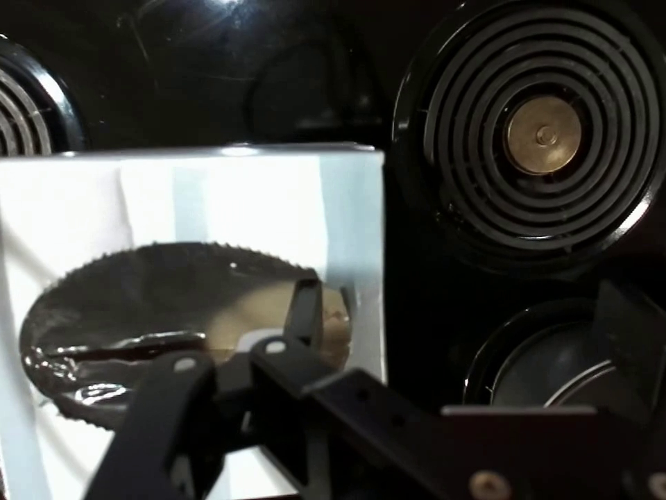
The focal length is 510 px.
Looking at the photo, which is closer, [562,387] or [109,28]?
[562,387]

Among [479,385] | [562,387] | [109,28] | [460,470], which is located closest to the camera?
[460,470]

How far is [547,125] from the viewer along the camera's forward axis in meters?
0.392

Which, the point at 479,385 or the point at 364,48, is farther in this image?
the point at 479,385

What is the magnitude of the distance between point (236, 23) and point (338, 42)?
76 millimetres

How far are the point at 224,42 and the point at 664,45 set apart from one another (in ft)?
1.133

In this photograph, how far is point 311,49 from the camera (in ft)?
1.271

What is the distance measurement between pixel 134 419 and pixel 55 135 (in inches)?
14.26

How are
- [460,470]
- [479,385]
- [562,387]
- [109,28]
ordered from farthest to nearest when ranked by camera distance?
[479,385]
[109,28]
[562,387]
[460,470]

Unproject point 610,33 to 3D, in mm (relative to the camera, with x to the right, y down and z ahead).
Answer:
(215, -168, 381)

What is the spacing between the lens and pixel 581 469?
0.262 ft

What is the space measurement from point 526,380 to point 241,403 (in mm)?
345

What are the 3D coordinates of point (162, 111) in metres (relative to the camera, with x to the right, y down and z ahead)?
(-0.128, -0.105, 0.396)

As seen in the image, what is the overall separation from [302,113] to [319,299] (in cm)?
28.0

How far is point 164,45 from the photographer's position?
0.385 metres

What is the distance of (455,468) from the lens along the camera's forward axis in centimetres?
7.1

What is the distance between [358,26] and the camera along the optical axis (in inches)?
15.11

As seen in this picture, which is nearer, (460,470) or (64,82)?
(460,470)

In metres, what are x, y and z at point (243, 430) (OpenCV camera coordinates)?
(-0.020, 0.041, 0.117)

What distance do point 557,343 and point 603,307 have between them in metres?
0.284

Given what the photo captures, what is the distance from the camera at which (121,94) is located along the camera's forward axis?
0.393 meters

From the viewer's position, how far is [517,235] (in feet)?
1.374

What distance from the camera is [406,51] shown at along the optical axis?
38.9 cm
